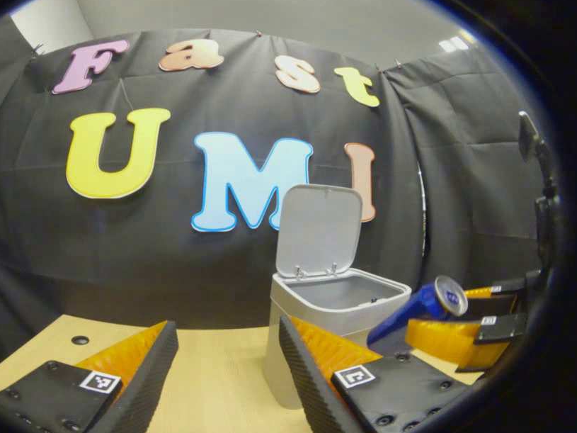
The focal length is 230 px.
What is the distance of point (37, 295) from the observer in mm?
392

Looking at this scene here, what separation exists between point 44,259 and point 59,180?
341 mm

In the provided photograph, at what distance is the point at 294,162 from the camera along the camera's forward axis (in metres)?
0.792

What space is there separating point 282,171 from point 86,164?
27.09 inches

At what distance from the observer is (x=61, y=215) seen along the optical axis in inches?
18.35

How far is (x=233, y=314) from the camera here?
0.702 metres

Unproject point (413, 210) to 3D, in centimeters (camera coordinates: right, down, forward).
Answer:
(69.2, -3.9, 109.8)

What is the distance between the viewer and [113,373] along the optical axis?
0.051 metres

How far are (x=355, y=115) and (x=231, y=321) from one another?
113.2 centimetres

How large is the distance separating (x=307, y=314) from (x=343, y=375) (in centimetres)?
24.5

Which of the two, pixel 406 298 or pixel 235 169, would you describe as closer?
pixel 406 298

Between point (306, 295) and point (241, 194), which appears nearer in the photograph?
point (306, 295)

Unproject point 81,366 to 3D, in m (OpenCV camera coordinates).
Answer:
(-0.082, 0.077, 0.044)

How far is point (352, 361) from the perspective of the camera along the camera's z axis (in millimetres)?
84

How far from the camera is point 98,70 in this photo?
49.8 cm

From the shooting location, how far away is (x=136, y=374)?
0.186 ft
